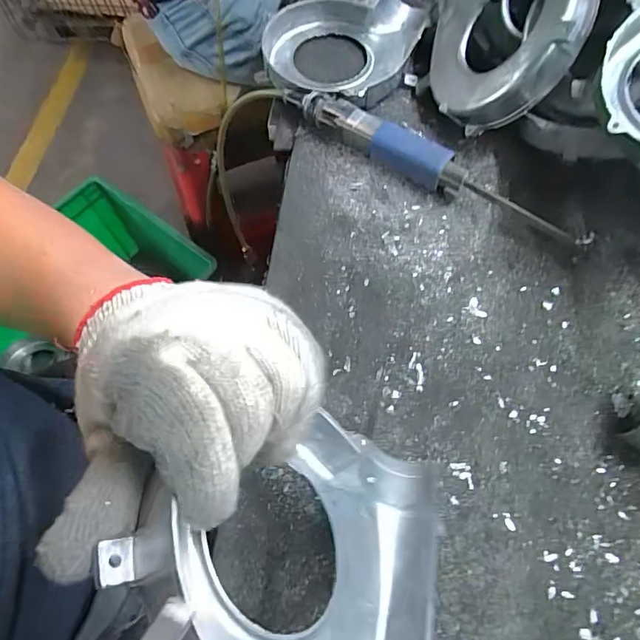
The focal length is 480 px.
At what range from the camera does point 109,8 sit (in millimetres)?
1530

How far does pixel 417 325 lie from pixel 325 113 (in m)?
0.222

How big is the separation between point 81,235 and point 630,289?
41.3cm

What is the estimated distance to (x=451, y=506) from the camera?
326 mm

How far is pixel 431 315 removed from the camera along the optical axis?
1.265 feet

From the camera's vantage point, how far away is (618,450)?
13.10 inches

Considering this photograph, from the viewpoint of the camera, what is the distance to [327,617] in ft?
0.726

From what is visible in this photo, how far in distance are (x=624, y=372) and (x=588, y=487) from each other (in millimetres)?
92

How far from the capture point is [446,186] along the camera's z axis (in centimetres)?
41.6

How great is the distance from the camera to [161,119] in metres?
0.833

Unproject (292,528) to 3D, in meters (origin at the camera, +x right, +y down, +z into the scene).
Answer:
(-0.019, 0.141, 0.326)

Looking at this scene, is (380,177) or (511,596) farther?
(380,177)

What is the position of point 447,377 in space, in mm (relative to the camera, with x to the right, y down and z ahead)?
(96, 43, 363)

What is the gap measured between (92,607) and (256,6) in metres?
0.762

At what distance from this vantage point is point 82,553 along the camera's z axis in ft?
0.538

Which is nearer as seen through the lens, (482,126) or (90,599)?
(90,599)

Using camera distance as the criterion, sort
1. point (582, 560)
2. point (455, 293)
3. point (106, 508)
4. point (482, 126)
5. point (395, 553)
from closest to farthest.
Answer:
point (106, 508), point (395, 553), point (582, 560), point (455, 293), point (482, 126)

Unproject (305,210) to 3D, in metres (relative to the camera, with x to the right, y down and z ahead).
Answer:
(-0.013, -0.098, 0.431)

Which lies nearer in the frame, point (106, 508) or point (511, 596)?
point (106, 508)

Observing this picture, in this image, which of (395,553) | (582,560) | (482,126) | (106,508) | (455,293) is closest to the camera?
(106,508)

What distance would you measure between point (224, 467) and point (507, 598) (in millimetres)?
235

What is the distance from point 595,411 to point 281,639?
269 mm

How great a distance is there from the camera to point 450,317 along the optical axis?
38.3 cm
